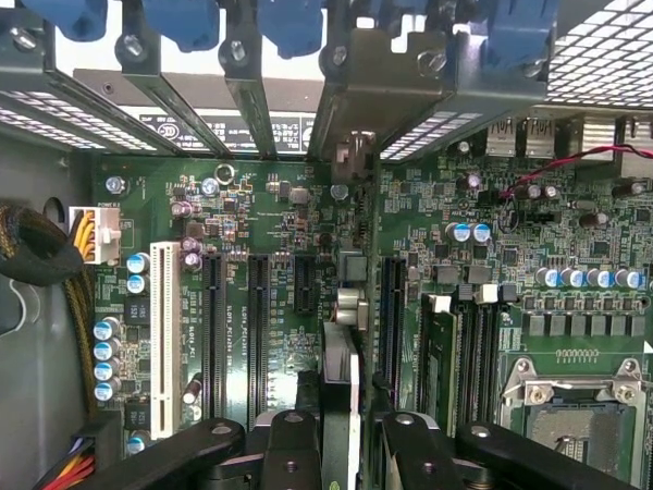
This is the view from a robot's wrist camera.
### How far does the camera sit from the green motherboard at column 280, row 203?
19.5 centimeters.

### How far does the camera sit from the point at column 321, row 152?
17.5 centimeters.

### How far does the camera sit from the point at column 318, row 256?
19.7 centimeters.

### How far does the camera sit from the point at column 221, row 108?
11.4 centimeters.

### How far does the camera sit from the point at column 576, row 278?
19.9 centimeters.

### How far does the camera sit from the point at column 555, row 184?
20.4 centimeters.

